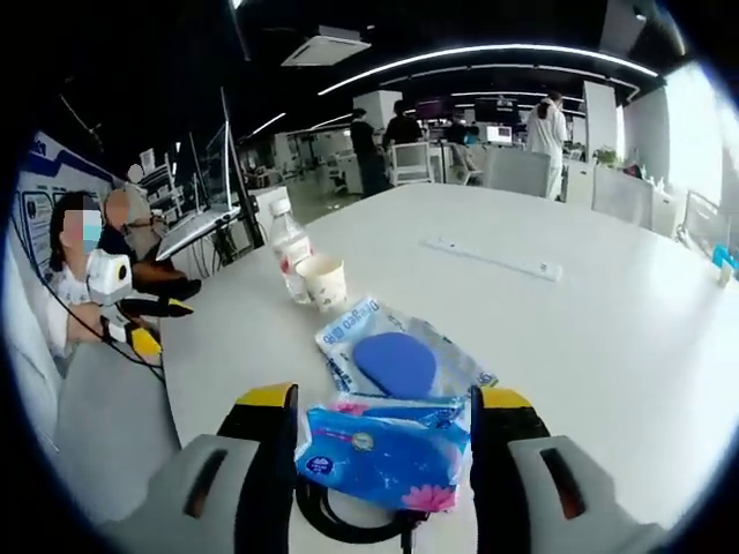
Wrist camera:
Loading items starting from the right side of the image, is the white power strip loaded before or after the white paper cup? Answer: Before.
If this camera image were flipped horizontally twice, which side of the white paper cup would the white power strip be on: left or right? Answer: Right.
